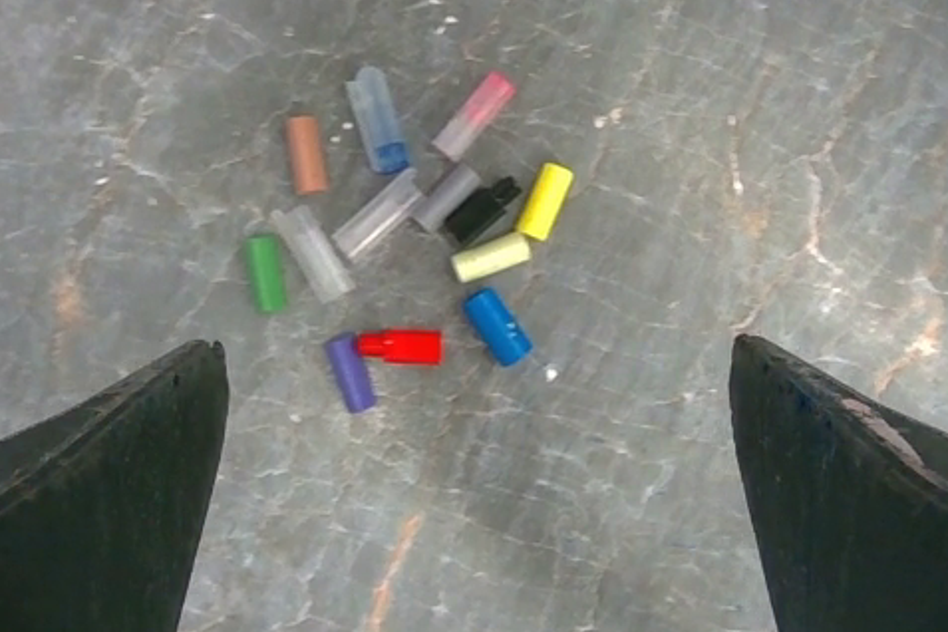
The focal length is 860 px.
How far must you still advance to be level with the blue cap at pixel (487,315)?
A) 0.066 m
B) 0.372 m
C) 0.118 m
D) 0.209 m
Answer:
C
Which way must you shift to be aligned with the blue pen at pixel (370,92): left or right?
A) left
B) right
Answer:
A
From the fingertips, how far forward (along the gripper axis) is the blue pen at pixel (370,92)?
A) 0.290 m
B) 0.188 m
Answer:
B
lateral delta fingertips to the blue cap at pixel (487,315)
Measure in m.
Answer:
0.003 m to the right
